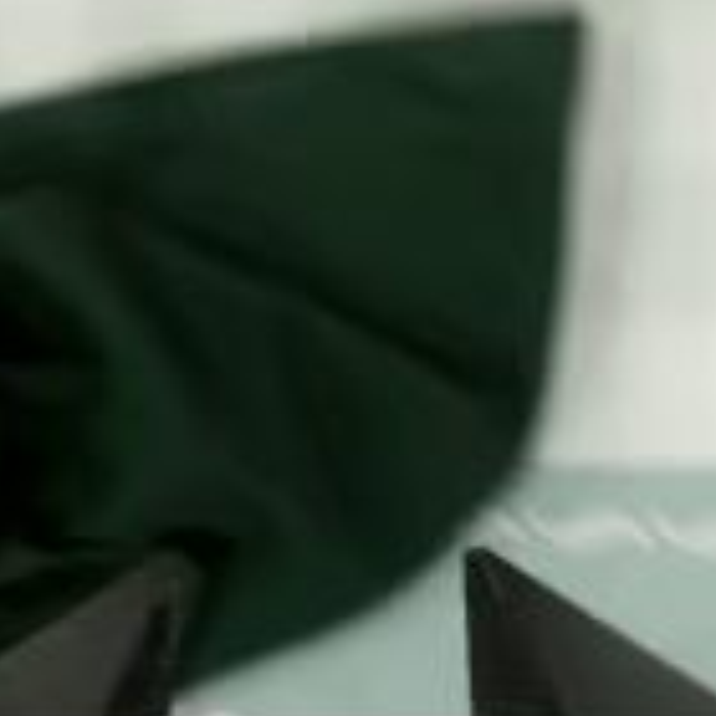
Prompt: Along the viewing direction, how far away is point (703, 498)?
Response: ~0.312 m.

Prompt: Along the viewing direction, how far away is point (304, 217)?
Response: ~0.334 m.

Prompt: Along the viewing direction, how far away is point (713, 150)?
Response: ~0.302 m.

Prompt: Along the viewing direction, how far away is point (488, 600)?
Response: ~0.178 m.

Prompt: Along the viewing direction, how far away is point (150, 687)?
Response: ~0.171 m.

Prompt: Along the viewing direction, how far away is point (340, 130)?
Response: ~0.333 m.

